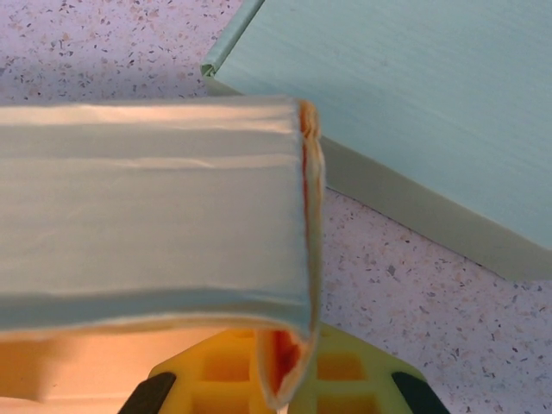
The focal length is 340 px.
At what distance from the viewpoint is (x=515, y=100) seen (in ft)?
0.379

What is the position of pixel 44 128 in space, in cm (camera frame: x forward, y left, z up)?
(8.1, 5.7, 2.0)

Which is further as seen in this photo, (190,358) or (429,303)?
(429,303)

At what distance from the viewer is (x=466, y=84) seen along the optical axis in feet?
0.383

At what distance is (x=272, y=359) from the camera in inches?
2.67

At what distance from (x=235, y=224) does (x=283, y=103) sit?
34mm

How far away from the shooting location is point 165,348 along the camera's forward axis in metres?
0.136

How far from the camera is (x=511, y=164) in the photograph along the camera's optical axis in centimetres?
11.1

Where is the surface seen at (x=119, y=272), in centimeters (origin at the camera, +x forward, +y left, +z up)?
(6.8, 3.2, -1.3)

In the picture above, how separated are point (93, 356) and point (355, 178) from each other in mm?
128

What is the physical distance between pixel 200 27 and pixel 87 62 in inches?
2.28

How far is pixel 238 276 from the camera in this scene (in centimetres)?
6.8

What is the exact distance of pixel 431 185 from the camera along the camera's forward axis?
11.0 cm

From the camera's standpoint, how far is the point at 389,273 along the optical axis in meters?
0.145

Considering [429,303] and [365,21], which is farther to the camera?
[429,303]

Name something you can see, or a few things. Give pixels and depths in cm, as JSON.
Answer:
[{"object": "box wall", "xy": [156, 207], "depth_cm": 7.4}]

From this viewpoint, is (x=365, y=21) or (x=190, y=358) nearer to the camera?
(x=190, y=358)

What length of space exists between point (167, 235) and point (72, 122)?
4.0cm
